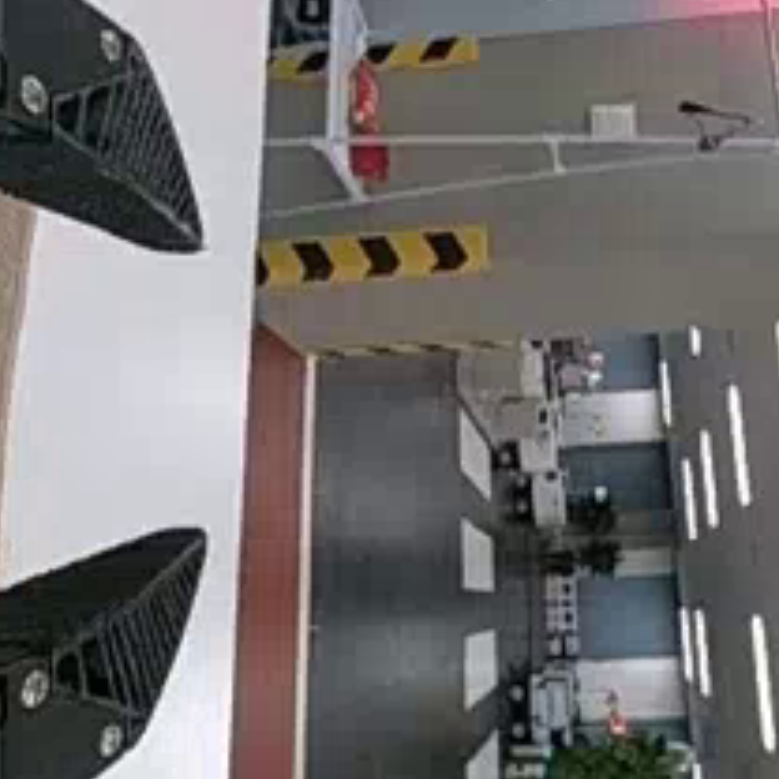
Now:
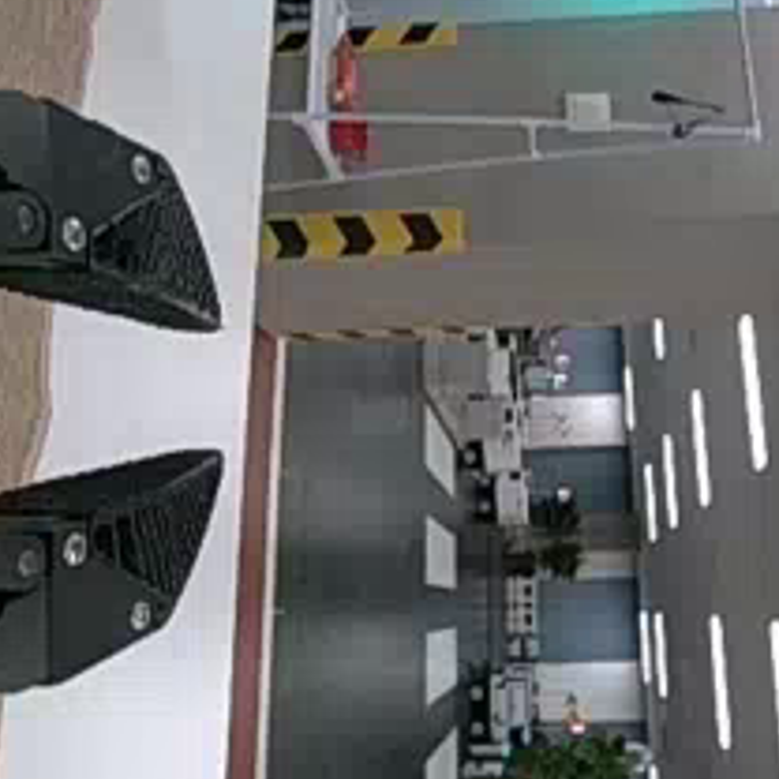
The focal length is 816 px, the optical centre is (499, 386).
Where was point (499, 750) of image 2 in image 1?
[541, 751]
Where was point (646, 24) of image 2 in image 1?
[670, 31]
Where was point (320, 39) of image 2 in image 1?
[339, 60]
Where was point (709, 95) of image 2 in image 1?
[738, 105]
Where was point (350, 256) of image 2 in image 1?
[375, 277]
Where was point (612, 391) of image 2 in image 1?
[648, 387]
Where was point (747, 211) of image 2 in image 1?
[778, 221]
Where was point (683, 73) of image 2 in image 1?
[711, 81]
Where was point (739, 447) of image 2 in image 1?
out of view
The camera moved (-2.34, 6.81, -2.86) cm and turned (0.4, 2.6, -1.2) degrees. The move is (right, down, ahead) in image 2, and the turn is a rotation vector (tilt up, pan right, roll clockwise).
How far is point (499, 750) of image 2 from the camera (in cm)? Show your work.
In image 1: (541, 751)
Lens distortion: small
Without the rotation = (541, 751) rotated by (-0.4, -2.6, 1.2) degrees = (496, 758)
Parallax in y = 758 - 750 = 8 px, too small to triangulate
Depth ≈ 871.8 cm
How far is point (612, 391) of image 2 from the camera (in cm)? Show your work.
In image 1: (648, 387)
Lens distortion: small
Without the rotation = (648, 387) rotated by (-0.4, -2.6, 1.2) degrees = (610, 395)
Parallax in y = 395 - 391 = 4 px, too small to triangulate
Depth ≈ 1393.3 cm
